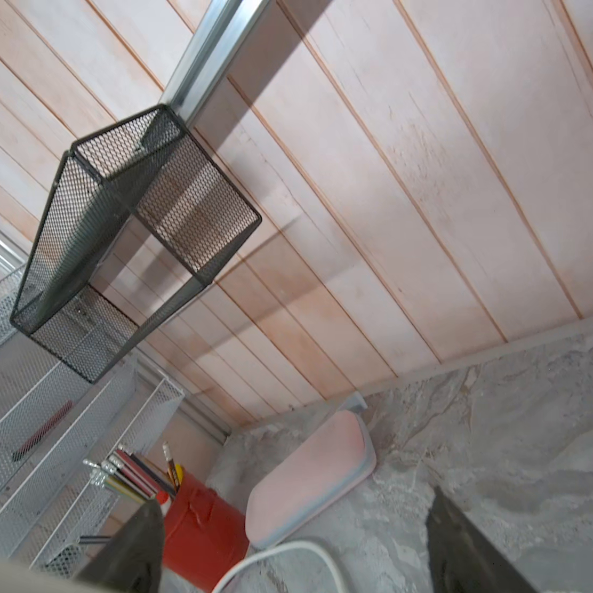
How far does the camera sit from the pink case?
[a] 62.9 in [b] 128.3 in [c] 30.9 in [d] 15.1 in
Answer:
[d]
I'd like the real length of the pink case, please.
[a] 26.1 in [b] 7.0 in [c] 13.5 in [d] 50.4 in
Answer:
[b]
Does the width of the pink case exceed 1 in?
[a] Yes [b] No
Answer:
[a]
